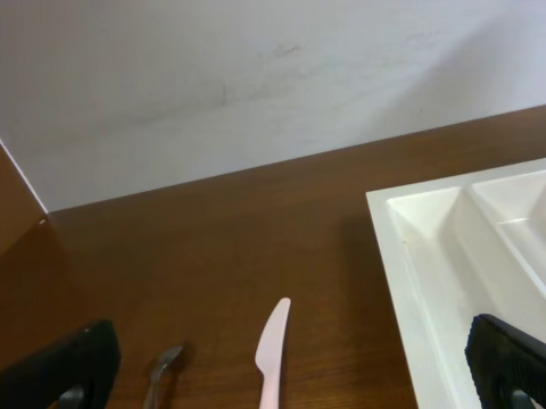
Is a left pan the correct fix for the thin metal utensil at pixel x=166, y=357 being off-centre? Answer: yes
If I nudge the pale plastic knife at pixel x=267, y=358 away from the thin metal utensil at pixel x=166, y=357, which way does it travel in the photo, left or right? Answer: right
